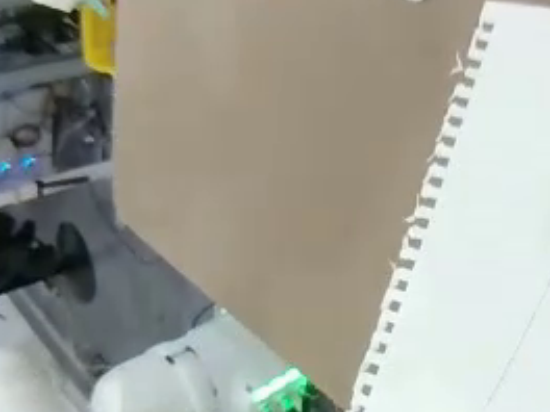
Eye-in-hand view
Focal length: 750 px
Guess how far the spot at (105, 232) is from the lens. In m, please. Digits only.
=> 3.08
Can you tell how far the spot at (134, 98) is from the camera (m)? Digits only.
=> 0.82
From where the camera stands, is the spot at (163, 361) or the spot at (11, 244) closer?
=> spot at (163, 361)
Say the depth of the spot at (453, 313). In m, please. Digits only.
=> 0.26
